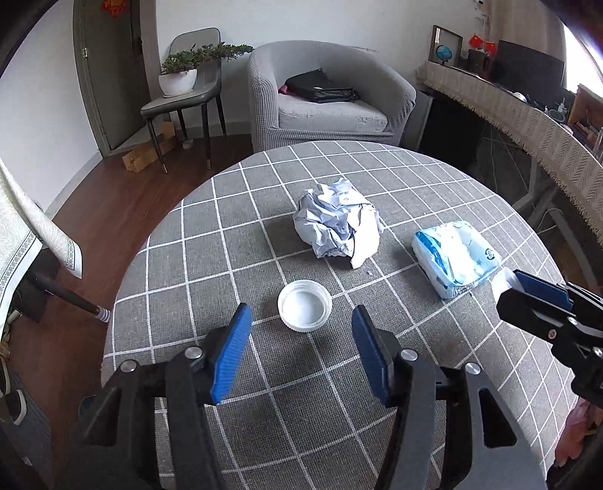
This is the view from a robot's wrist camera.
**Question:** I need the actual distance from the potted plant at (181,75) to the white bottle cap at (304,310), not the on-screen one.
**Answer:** 130.7cm.

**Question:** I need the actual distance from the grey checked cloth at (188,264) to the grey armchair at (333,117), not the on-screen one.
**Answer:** 88.8cm.

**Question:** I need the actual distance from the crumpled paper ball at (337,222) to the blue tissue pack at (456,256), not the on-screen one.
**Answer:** 9.8cm.

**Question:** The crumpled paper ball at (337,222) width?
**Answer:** 6.3cm.

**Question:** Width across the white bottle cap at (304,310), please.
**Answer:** 3.3cm.

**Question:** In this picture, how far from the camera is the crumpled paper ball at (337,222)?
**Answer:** 14.4cm.

